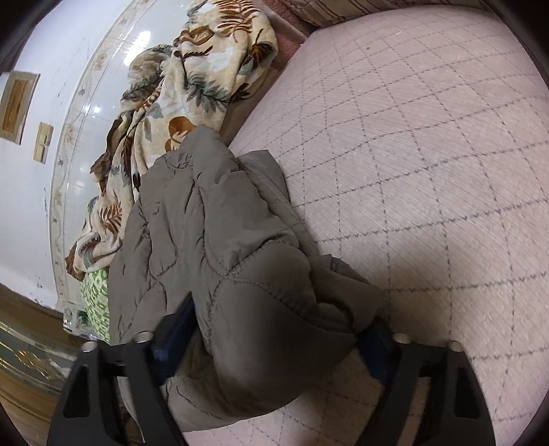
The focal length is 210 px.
The scene depth at the point at <276, 204> is 15.0 cm.
The scene depth at the point at <177, 220> is 16.7 cm.
The scene depth at the point at <323, 91> is 20.0 cm.
The scene depth at the point at <156, 90> is 41.8 cm.
